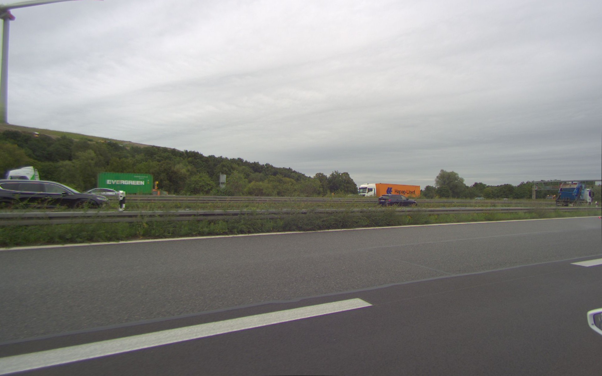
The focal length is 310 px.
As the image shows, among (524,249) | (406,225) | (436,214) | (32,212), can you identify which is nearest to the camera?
(32,212)

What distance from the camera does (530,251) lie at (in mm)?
8336

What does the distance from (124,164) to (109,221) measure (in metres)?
74.4

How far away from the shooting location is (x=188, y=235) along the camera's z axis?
9.23 meters

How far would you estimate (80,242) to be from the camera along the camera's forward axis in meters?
7.70

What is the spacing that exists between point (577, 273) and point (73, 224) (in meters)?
11.6

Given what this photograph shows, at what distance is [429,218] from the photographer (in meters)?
15.6

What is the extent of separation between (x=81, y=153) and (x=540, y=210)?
3491 inches

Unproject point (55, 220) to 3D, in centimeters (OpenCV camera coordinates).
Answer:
(-647, 76, 807)

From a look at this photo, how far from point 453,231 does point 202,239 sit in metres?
9.21

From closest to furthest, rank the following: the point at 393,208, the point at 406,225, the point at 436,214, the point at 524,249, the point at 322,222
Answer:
the point at 524,249 < the point at 322,222 < the point at 406,225 < the point at 393,208 < the point at 436,214

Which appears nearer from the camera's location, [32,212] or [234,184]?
[32,212]

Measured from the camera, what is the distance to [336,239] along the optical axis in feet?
30.5

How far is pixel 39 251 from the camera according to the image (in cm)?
668

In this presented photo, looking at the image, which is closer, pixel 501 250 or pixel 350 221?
pixel 501 250

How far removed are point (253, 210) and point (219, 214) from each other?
1197 mm

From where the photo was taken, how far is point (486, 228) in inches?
527

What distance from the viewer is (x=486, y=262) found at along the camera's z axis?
6.76m

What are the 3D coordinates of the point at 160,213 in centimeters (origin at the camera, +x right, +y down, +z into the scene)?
(-436, 67, 940)

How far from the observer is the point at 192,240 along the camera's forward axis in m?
8.74

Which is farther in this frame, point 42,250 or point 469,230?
point 469,230

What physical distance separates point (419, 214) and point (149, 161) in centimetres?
7747

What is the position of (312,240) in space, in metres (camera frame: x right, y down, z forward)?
(0.28, 1.41, 9.08)
